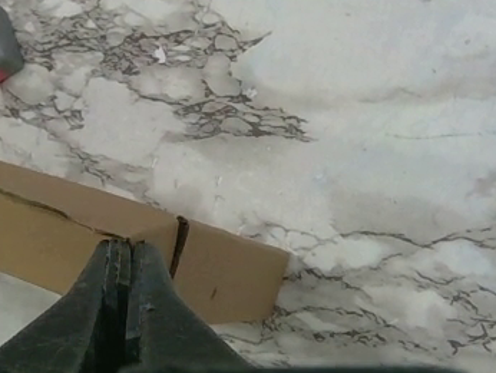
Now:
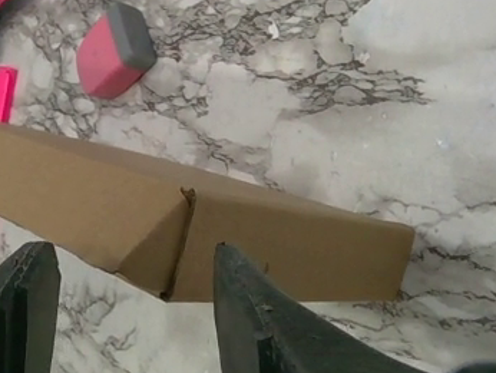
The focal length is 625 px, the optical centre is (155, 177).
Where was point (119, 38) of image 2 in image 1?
out of view
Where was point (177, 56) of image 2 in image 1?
[48, 65]
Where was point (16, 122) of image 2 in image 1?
out of view
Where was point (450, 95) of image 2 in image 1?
[329, 136]
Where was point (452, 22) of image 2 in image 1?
[332, 73]
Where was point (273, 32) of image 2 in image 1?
[159, 56]
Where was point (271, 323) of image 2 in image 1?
on the gripper
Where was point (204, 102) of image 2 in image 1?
[79, 115]
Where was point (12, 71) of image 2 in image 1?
out of view
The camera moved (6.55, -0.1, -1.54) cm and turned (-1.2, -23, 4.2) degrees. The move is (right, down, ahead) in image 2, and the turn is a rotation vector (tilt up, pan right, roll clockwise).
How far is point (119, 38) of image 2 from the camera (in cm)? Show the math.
Same point in image 1: out of view, so can't triangulate
Estimated depth ≈ 37.2 cm
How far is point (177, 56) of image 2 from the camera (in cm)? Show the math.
Same point in image 1: (48, 65)
Lens distortion: small
Corrected for the turn = (48, 65) rotated by (1.2, 23, -4.2) degrees = (294, 49)
Parallax in x = 294 - 177 = 117 px
Pixels from centre = 294 - 155 = 139 px
Depth = (focal length × move right - pixels from centre × move ahead) / parallax = (625 × 6.55 - 139 × (-1.54)) / 117 = (4093.75 - (-214.06)) / 117 = 4307.81 / 117 = 36.8 cm
